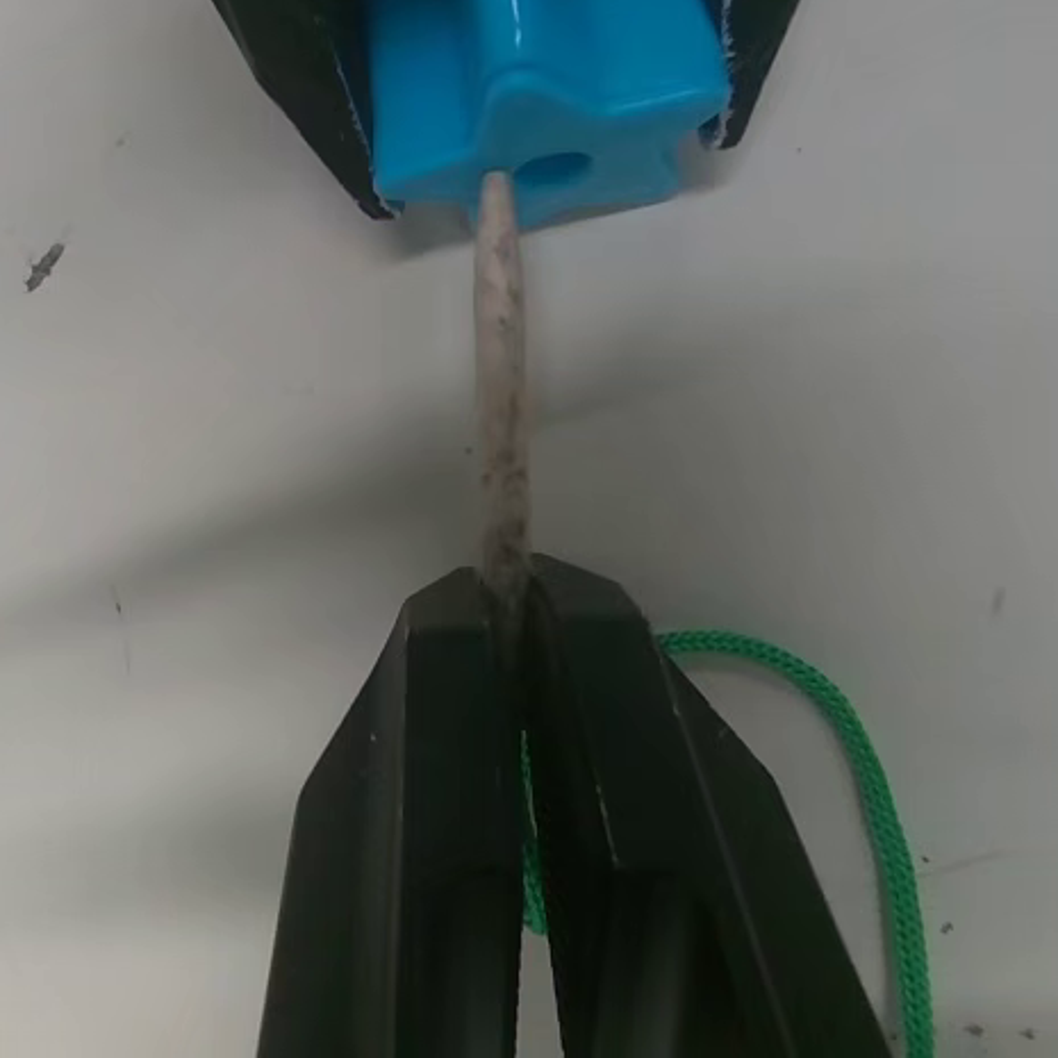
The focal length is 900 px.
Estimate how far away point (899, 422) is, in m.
0.098
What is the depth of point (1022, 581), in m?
0.094
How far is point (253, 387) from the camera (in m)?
0.120
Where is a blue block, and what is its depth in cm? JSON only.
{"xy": [567, 78], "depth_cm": 8.0}
